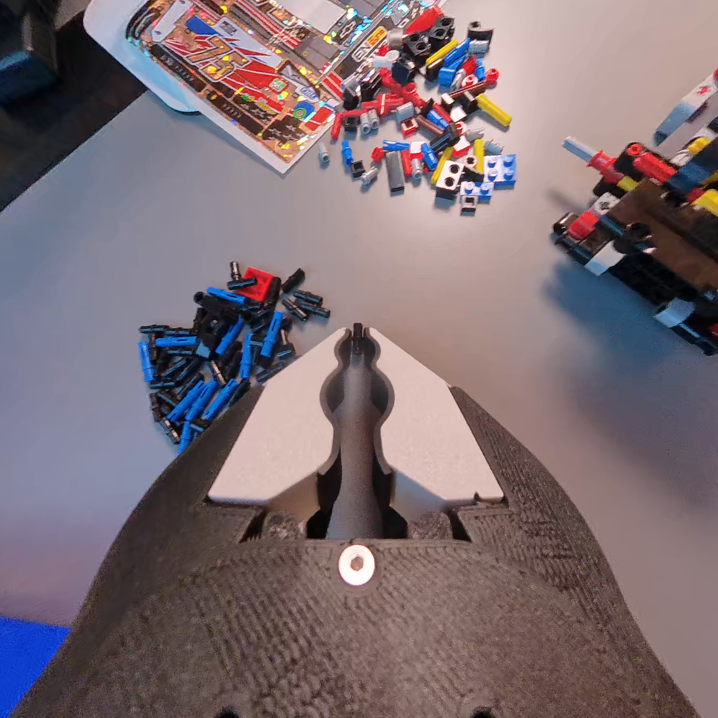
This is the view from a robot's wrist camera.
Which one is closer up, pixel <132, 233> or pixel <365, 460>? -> Looks like pixel <365, 460>.
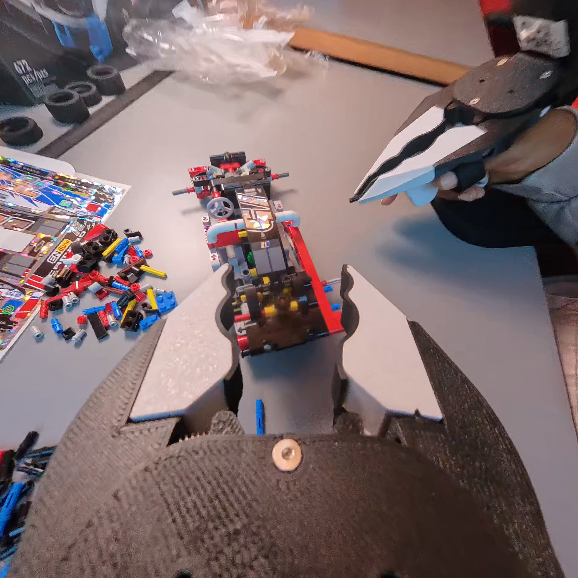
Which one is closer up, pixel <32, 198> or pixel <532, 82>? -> Looks like pixel <532, 82>.
